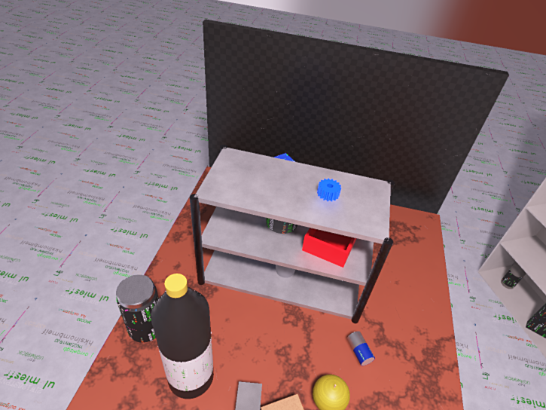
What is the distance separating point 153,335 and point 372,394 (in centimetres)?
45.4

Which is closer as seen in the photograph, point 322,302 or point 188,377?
point 188,377

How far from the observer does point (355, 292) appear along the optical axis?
92.1 centimetres

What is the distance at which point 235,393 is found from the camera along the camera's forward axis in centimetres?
74.7

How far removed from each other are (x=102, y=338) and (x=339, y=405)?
1248mm

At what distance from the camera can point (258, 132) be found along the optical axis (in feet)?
3.836

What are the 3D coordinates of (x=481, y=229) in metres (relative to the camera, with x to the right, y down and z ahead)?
(1.215, 0.143, 2.255)

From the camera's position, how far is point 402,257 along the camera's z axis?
1.027m

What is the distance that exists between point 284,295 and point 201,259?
0.208 meters

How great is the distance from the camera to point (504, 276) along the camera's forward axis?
1.947m

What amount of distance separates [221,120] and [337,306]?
633 mm

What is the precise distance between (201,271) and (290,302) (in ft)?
0.702

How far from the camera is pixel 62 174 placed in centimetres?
232.0

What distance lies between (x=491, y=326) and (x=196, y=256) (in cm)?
157.4

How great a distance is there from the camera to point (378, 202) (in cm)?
76.7

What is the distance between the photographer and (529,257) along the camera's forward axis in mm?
1793

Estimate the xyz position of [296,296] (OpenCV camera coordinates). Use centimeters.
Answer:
(5.4, 21.2, 90.2)

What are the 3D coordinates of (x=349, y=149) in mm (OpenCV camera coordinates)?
(224, -161, 1138)

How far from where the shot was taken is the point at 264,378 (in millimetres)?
771
